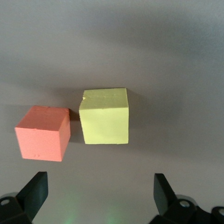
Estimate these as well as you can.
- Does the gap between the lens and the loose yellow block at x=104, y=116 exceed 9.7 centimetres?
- yes
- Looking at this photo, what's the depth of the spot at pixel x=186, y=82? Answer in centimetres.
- 27 centimetres
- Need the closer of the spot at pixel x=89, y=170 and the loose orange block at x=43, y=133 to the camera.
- the loose orange block at x=43, y=133
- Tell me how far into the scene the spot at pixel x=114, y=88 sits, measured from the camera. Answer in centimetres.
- 27 centimetres
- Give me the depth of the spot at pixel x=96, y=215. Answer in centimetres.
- 47 centimetres
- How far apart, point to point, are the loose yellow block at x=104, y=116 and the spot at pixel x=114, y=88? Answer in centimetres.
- 6 centimetres
